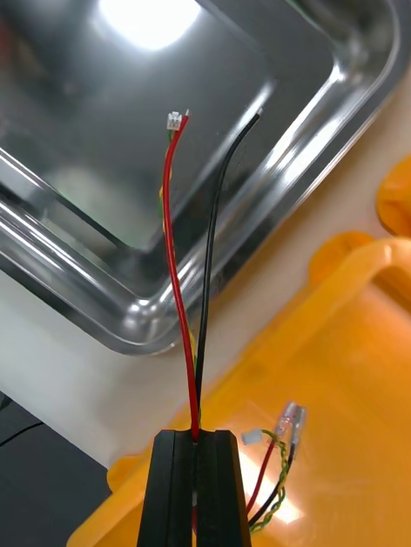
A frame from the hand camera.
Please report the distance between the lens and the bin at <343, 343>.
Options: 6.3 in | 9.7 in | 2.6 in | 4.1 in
9.7 in

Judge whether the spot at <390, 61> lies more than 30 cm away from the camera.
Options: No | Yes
No

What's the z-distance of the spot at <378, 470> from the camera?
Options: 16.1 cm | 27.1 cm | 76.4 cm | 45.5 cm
27.1 cm

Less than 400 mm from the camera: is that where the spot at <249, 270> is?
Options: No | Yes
Yes

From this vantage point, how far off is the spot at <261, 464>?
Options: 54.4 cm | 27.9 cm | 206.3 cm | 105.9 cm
27.9 cm

